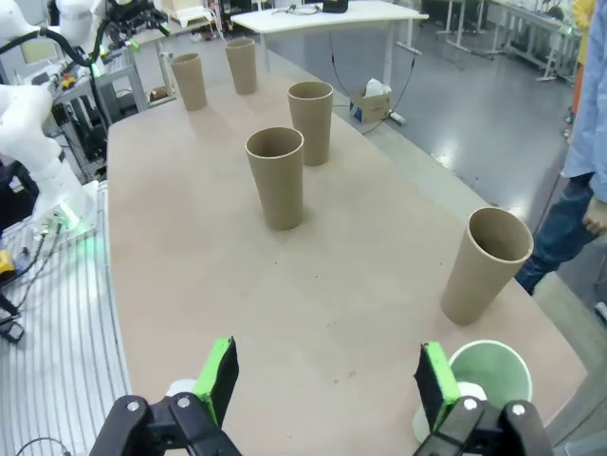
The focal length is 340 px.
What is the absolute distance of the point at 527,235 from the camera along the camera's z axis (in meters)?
0.340

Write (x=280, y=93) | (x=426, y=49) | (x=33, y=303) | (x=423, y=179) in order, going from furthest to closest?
(x=426, y=49), (x=423, y=179), (x=280, y=93), (x=33, y=303)

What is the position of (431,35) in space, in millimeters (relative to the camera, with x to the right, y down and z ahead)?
(1961, -3138, 4314)

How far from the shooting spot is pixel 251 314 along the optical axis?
0.480 m

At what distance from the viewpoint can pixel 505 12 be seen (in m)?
3.567

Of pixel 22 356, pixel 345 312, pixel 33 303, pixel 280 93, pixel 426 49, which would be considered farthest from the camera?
pixel 426 49

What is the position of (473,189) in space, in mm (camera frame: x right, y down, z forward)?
(1085, -320, 1966)

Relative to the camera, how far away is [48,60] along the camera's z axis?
7.416 feet

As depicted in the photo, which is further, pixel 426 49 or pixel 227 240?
pixel 426 49

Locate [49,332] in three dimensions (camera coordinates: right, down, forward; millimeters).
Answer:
(-592, 217, 614)

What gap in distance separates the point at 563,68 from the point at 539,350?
4926 millimetres

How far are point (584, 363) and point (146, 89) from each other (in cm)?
429.9

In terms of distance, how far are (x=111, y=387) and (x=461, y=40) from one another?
5.559m

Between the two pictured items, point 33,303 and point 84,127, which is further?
point 84,127

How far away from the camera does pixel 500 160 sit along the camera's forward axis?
7.078ft

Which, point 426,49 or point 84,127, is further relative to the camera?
point 426,49

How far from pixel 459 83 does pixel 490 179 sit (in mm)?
1659

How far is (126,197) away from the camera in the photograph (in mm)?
680

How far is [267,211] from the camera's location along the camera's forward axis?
1.821 ft

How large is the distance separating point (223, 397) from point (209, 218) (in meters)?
0.540

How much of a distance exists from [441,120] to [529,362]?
101.02 inches

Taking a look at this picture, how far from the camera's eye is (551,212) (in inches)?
34.64

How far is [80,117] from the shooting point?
2082 mm
